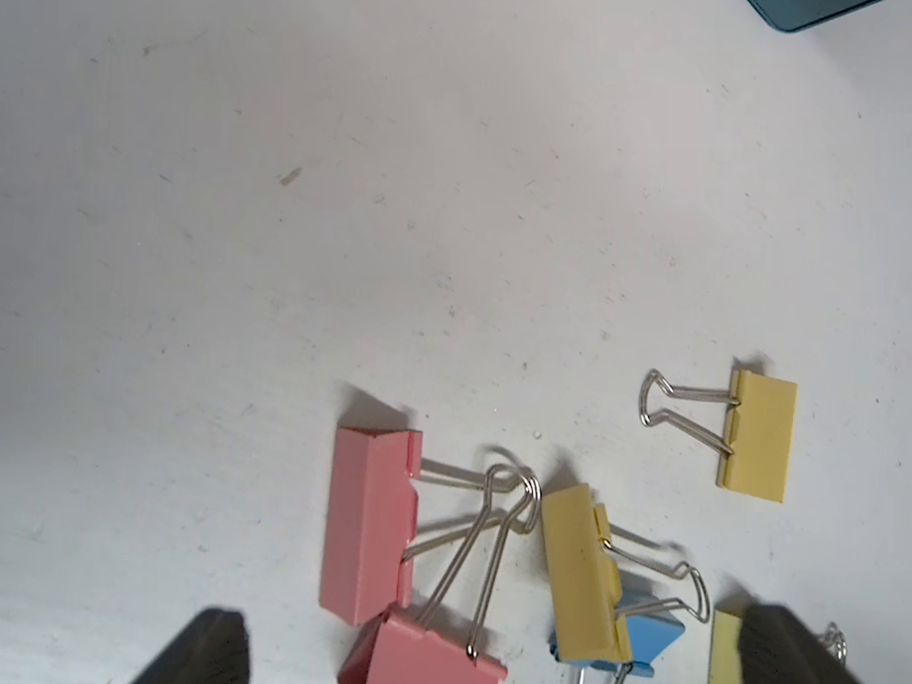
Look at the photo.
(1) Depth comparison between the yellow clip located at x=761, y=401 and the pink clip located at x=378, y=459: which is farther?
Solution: The yellow clip.
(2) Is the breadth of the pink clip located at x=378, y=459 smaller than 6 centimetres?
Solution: Yes.
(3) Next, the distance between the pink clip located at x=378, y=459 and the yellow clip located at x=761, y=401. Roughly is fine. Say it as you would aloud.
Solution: Nineteen centimetres.
